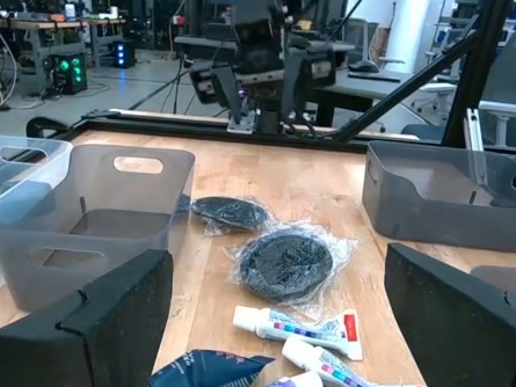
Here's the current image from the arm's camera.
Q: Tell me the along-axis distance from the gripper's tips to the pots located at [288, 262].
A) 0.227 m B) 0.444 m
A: A
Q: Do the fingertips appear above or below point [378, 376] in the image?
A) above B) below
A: A
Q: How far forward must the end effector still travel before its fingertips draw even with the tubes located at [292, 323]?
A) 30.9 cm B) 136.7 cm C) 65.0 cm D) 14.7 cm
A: D
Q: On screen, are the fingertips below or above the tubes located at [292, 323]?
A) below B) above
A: B
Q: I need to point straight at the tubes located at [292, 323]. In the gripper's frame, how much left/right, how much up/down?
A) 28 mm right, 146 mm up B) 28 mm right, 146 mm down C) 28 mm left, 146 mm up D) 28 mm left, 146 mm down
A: B
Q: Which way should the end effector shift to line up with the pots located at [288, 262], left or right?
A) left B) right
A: B
